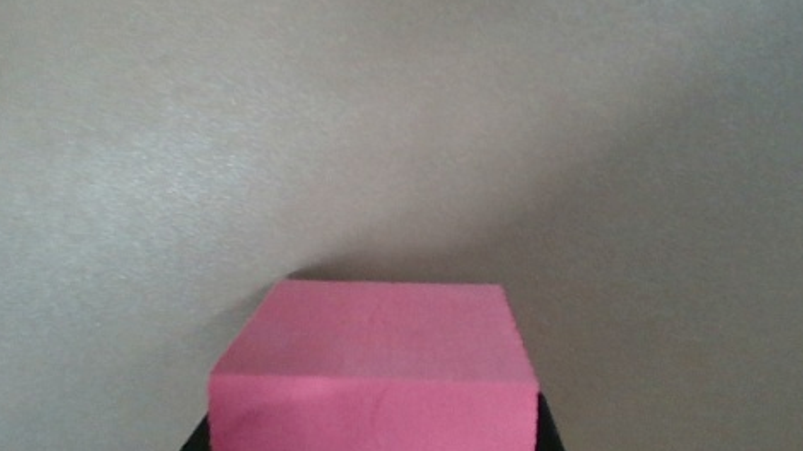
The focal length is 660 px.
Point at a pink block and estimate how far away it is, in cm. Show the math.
Location: (375, 405)
Edge pixels: (212, 437), (533, 437)
Span in the image = 533 - 212 = 321 px
True span ≈ 6.0 cm
Depth = focal length * true span / span in the image = 660 * 6.0 / 321 = 12.3 cm
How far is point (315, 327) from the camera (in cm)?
14.5
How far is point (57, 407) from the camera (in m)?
0.186
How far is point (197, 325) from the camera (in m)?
0.183
